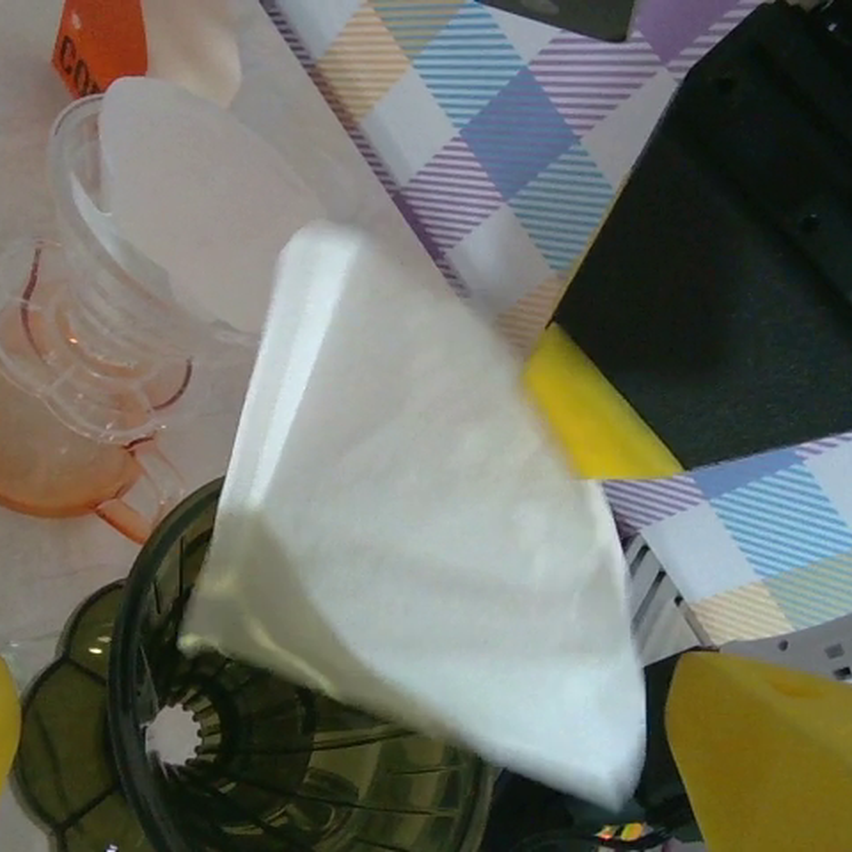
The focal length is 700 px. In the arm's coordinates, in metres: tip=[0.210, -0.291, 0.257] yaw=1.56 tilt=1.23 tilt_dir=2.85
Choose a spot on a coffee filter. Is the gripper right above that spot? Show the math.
Coffee filter: pixel (418, 584)
Spot straight below the gripper: (157, 767)
Offset right in the picture ≈ 0.040 m
Offset up in the picture ≈ 0.036 m
Picture right, in the arm's axes = (cos(yaw), sin(yaw)) = (cos(1.56), sin(1.56)) = (0.011, 1.000)
Picture up, in the arm's axes = (-sin(yaw), cos(yaw)) = (-1.000, 0.011)
Move = offset right × picture right + offset up × picture up = 0.040 × (0.011, 1.000) + 0.036 × (-1.000, 0.011) = (-0.036, 0.040) m
Target = tip + move = (0.210, -0.291) + (-0.036, 0.040) = (0.174, -0.251) m
Length of the move = √((-0.036)² + 0.040²) = 0.054 m
Lined up (within 0.02 m)? 0.054 ≥ 0.02, so no
